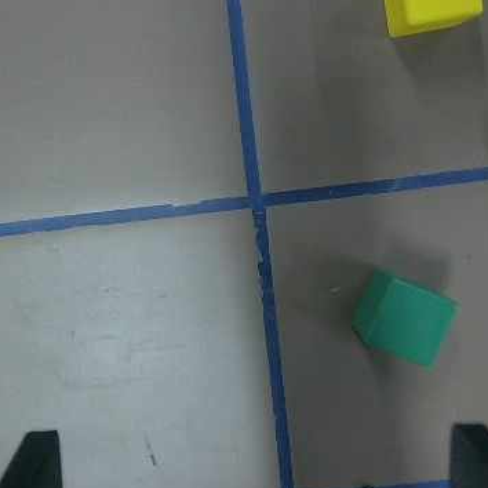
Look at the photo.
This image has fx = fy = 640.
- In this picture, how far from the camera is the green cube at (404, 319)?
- approximately 17.2 inches
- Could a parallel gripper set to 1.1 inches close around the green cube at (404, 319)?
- no
